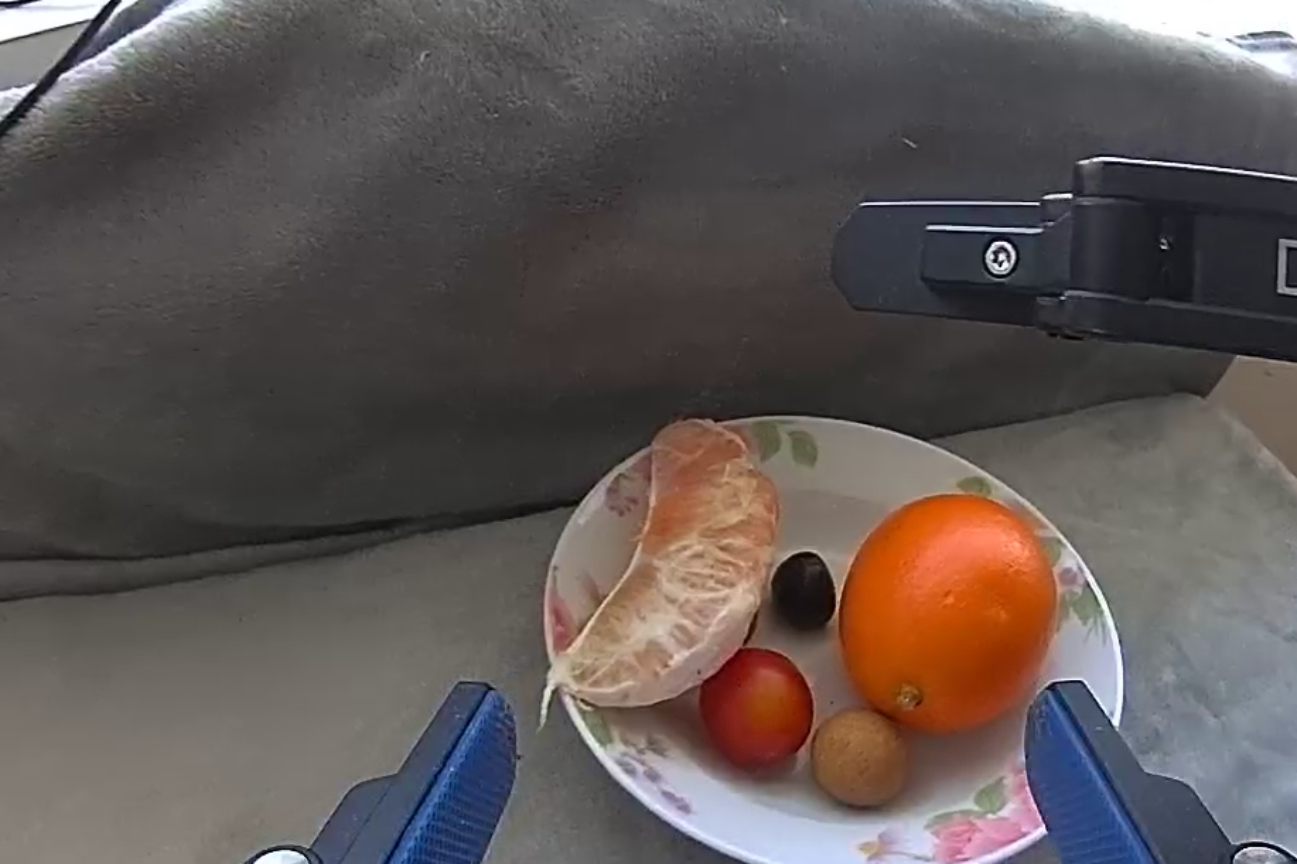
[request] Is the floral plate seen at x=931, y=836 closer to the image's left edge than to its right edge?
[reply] no
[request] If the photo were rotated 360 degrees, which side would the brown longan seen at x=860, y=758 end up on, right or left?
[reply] right
